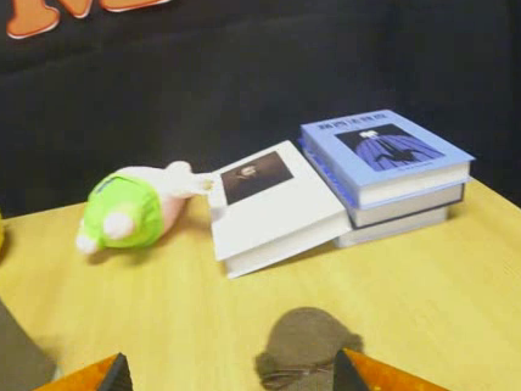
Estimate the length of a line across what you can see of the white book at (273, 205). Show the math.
True size ≈ 16.3 cm
Endpoints: (212, 232), (324, 183)
Apparent size = √((324 - 212)² + (232 - 183)²) = 122 px
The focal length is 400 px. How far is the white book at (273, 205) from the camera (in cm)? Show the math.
Depth = focal length × true size / apparent size = 400 × 16.3 / 122 = 53.4 cm
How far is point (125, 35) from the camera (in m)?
0.722
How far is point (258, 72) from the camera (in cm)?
78.1
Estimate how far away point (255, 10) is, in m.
0.718
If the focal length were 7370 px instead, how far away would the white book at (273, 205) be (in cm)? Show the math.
Depth = focal length × true size / apparent size = 7370 × 16.3 / 122 = 984.7 cm
